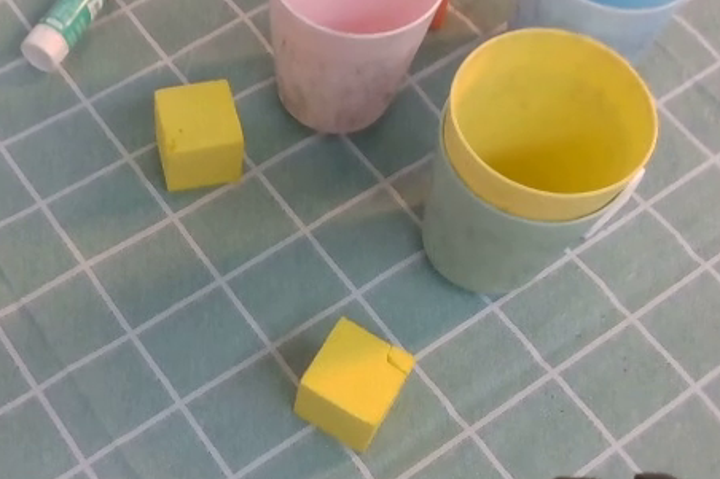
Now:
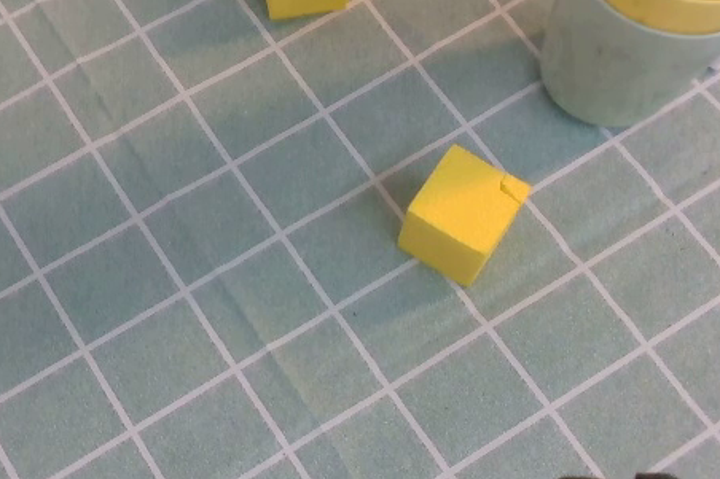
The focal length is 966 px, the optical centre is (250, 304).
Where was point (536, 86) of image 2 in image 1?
[419, 255]
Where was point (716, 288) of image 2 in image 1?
[595, 449]
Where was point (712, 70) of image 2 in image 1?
[582, 239]
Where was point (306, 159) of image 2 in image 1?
[204, 328]
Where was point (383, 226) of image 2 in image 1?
[280, 392]
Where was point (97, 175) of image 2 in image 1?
out of view
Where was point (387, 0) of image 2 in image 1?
[279, 173]
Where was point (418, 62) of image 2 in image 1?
[309, 232]
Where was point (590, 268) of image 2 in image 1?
[476, 431]
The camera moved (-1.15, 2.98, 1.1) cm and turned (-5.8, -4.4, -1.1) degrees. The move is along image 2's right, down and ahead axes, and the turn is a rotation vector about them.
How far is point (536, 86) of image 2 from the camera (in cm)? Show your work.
Match in image 1: (419, 255)
Lens distortion: small
With the camera's turn undone = (419, 255) rotated by (5.8, 4.4, 1.1) degrees = (501, 158)
Shift in y = 158 - 86 = 72 px
Pixels from centre = 158 - 304 = -146 px
Depth = (focal length × move down - pixels from centre × move ahead) / shift = (966 × 2.98 - (-146) × 1.1) / 72 = (2878.68 - (-160.6)) / 72 = 3039.28 / 72 = 42.2 cm
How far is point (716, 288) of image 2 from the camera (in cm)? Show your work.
Match in image 1: (595, 449)
Lens distortion: small
With the camera's turn undone = (595, 449) rotated by (5.8, 4.4, 1.1) degrees = (675, 360)
Shift in y = 360 - 288 = 72 px
Pixels from centre = 360 - 304 = 56 px
Depth = (focal length × move down - pixels from centre × move ahead) / shift = (966 × 2.98 - 56 × 1.1) / 72 = (2878.68 - 61.6) / 72 = 2817.08 / 72 = 39.1 cm
